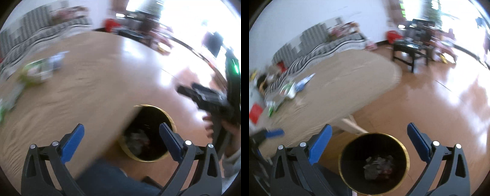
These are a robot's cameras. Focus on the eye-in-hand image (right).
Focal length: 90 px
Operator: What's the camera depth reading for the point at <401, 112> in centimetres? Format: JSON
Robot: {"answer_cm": 71}
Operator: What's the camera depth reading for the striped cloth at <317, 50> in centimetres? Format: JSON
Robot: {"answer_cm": 91}
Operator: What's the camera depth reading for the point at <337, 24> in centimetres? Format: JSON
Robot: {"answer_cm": 111}
